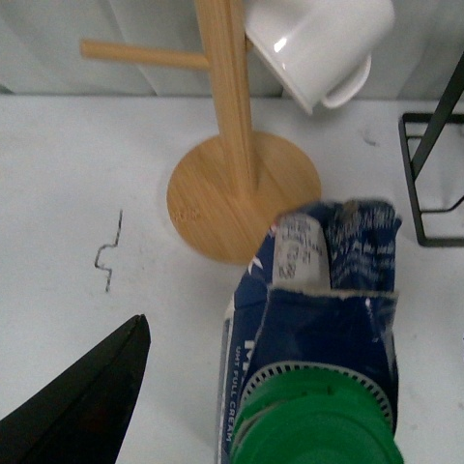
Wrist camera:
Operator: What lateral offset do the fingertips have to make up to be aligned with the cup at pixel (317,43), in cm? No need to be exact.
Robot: 2 centimeters right
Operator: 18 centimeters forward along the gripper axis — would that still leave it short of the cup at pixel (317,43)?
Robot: no
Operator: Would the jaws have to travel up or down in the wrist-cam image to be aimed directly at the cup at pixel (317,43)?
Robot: up
